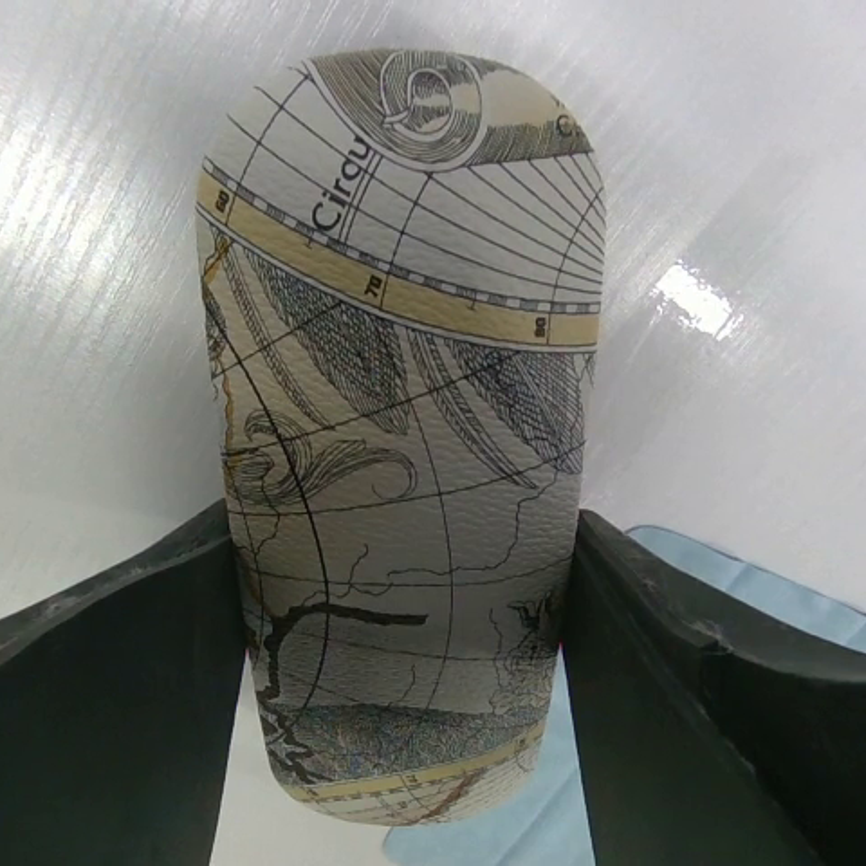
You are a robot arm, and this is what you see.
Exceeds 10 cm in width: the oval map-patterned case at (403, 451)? No
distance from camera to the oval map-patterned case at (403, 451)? Approximately 0.105 m.
